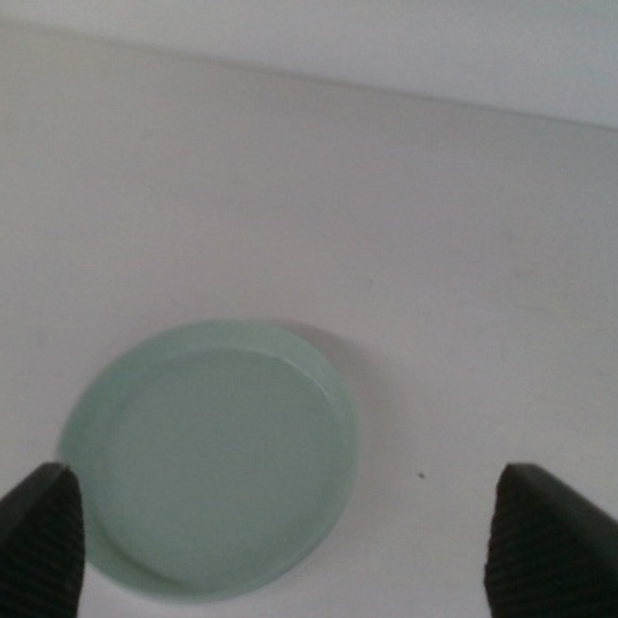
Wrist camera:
is the bowl near <213, 454> on the gripper's right side
Return a boolean.
false
gripper pushed 60 cm where it points... still short of the bowl near <213, 454>? Return a boolean.
false
